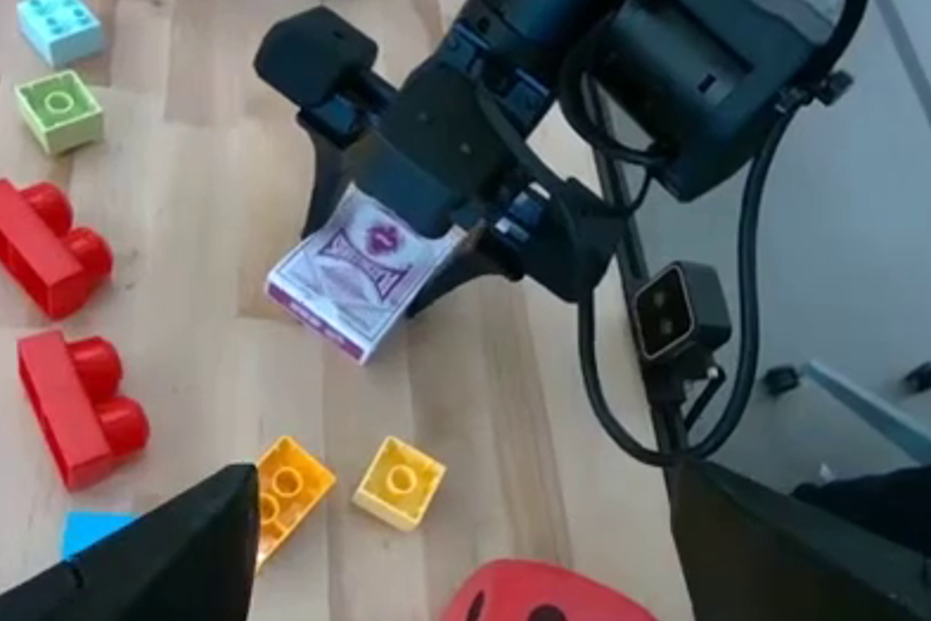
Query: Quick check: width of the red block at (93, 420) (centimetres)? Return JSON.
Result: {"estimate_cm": 3.8}
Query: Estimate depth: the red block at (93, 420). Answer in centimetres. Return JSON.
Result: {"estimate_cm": 32.1}
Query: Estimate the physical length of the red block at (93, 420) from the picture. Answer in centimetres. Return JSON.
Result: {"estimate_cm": 6.5}
